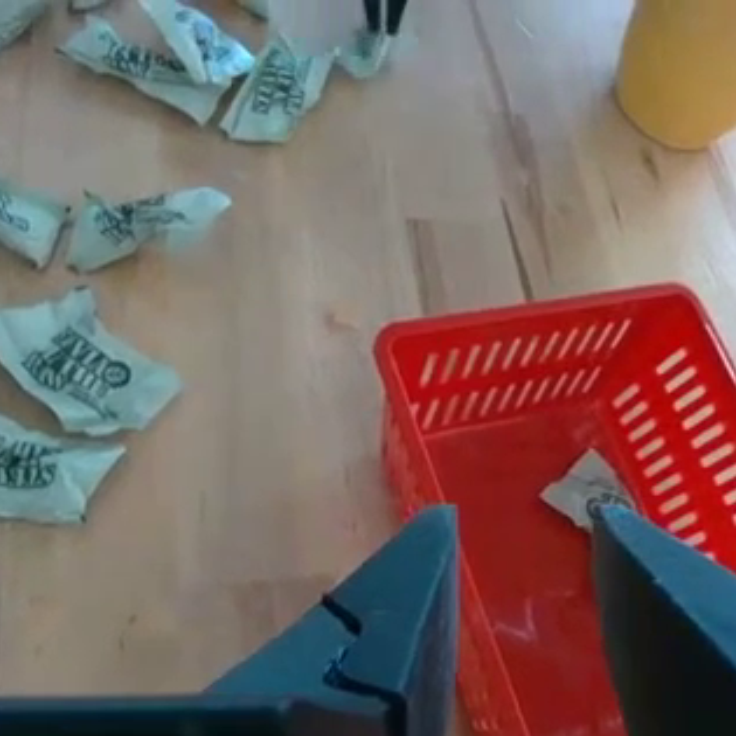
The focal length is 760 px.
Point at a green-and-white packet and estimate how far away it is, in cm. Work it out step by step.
Pixel: (171, 218)
Endpoints: (74, 233), (207, 227)
Span in the image = sqrt((207 - 74)^2 + (233 - 227)^2) = 133 px
Real span: about 4.3 cm
Depth = focal length * real span / span in the image = 760 * 4.3 / 133 = 24.6 cm
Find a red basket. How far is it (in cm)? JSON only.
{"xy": [529, 384], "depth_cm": 25.2}
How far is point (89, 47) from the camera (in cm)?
26.7
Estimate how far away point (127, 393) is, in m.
0.225
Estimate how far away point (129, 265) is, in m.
0.248
